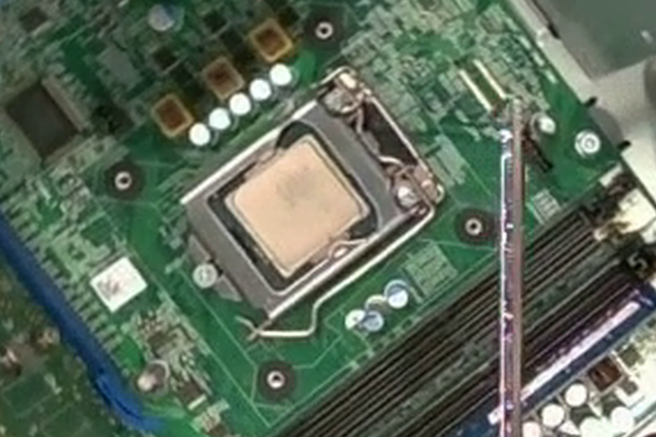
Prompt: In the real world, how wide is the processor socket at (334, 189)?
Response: Somewhere near 6.8cm.

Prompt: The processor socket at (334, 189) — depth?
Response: Its depth is about 27.0cm.

